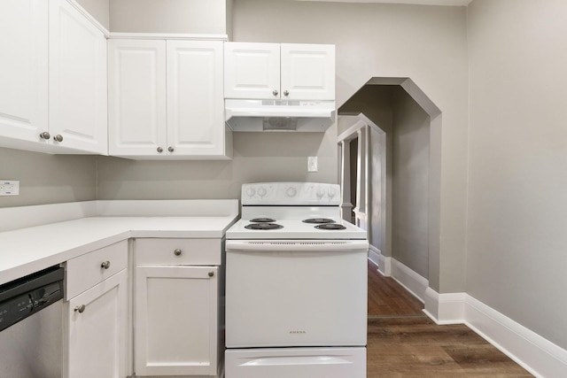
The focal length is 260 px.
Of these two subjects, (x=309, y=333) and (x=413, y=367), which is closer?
(x=309, y=333)

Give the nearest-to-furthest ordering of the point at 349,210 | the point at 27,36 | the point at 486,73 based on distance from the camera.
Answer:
1. the point at 27,36
2. the point at 486,73
3. the point at 349,210

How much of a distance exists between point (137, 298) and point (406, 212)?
8.96 feet

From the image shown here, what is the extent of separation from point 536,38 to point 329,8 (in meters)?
1.43

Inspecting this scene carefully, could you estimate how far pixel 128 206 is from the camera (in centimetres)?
204

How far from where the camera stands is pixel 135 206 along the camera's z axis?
6.69ft

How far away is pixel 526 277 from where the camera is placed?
1.70 m

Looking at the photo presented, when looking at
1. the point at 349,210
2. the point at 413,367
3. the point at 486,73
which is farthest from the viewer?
the point at 349,210

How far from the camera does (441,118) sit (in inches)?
87.8

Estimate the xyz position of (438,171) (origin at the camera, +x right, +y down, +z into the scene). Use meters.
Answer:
(1.33, -0.15, 2.26)

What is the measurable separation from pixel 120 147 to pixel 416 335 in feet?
8.53

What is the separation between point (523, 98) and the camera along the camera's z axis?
171 cm

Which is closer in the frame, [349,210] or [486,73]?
[486,73]

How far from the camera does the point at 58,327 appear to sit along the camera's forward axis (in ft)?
3.22

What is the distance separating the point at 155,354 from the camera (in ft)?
4.60

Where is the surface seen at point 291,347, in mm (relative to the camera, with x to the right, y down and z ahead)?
(46, 869, 1438)

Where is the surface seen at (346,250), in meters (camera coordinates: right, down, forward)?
(0.35, 0.34, 1.44)

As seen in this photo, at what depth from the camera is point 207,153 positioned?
182 cm

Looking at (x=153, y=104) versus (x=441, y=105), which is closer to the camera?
(x=153, y=104)

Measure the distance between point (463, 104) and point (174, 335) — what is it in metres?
2.72

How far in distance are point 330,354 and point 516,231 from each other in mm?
1496

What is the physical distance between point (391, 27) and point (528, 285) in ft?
7.05

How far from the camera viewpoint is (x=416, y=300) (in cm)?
267
